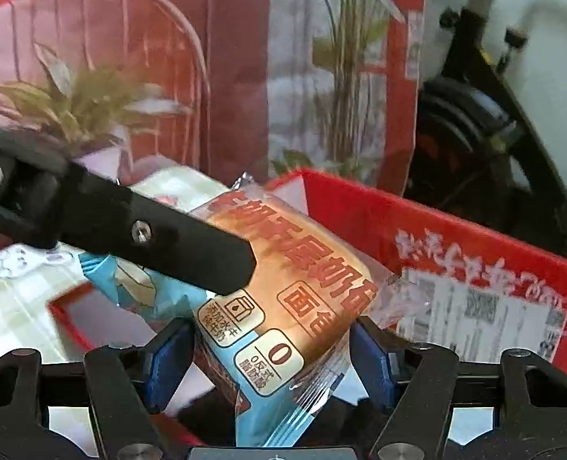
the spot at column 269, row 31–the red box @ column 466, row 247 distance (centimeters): 52.3
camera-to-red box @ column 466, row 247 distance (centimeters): 29.1
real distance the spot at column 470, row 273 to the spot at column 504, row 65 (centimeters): 77.3
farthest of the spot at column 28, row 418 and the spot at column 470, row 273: spot at column 470, row 273
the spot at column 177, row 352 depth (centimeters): 11.1
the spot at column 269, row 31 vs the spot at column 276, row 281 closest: spot at column 276, row 281
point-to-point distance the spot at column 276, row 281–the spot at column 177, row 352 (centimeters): 4.4
